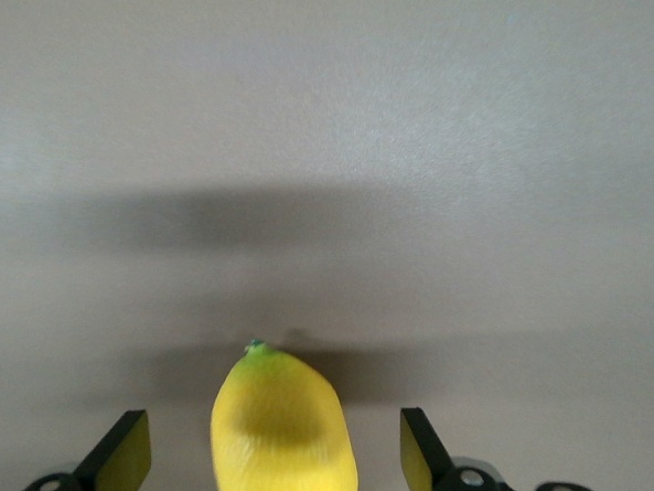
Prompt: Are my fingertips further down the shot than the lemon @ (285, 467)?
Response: No.

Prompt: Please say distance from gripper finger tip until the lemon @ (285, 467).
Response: 0.8 inches in a straight line.

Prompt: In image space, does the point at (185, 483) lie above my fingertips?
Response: No.

